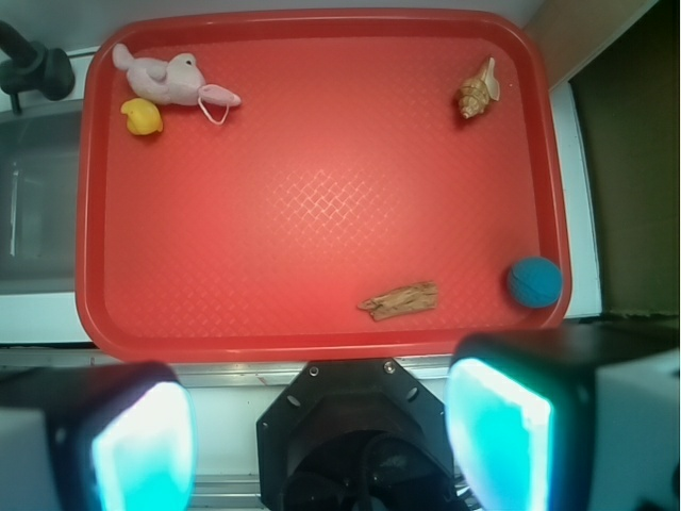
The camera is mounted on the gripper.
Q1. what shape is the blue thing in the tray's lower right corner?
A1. Round, like a ball

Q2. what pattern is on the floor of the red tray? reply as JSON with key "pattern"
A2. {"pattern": "crosshatch"}

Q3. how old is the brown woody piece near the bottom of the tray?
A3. Can't tell its age from a photo.

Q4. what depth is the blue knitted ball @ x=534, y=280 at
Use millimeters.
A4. From the lens, the blue knitted ball @ x=534, y=280 is about 313 millimetres away.

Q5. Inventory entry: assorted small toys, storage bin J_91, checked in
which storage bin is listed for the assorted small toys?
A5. J_91

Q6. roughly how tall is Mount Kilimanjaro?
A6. About 5,895 m

